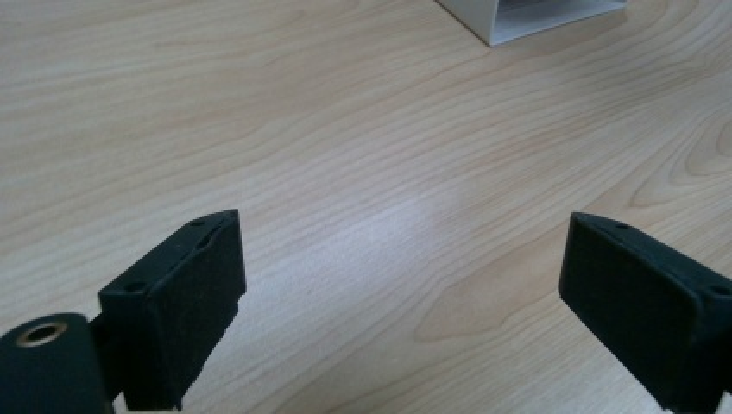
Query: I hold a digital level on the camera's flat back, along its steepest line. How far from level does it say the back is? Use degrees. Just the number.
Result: 34
